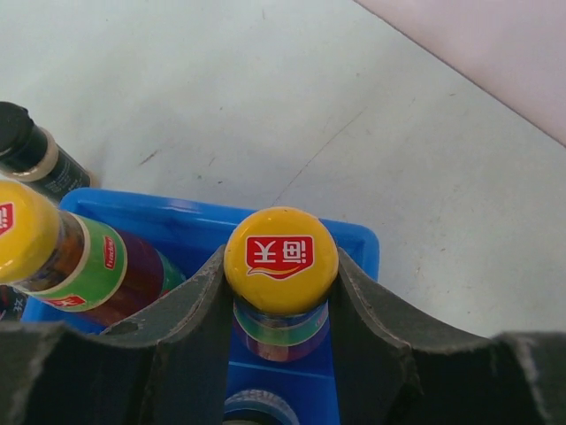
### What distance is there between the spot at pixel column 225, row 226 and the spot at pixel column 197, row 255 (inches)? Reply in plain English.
About 3.0 inches apart.

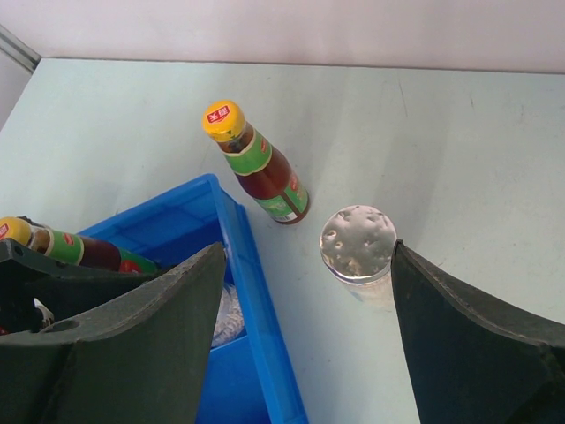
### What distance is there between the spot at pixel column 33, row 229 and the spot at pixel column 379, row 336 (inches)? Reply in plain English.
About 13.0 inches apart.

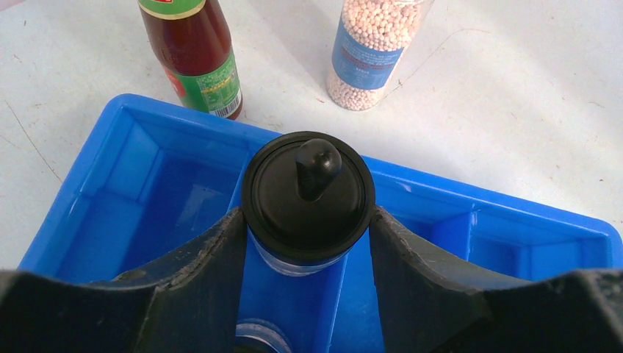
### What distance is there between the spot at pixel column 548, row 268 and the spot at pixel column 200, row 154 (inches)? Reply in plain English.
About 11.3 inches apart.

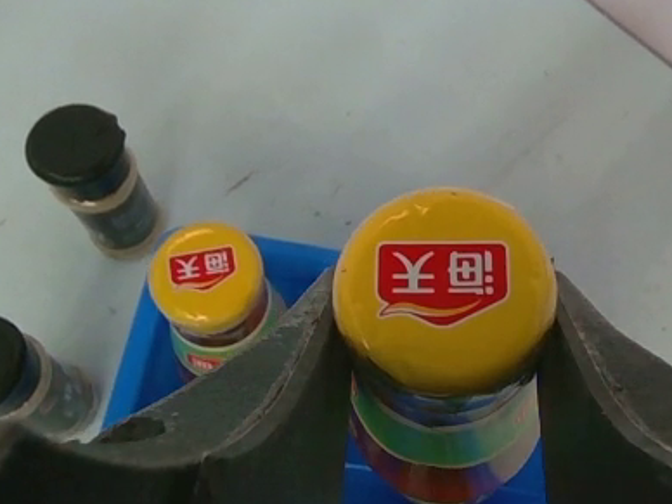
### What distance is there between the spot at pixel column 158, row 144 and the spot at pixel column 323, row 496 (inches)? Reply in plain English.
About 15.6 inches apart.

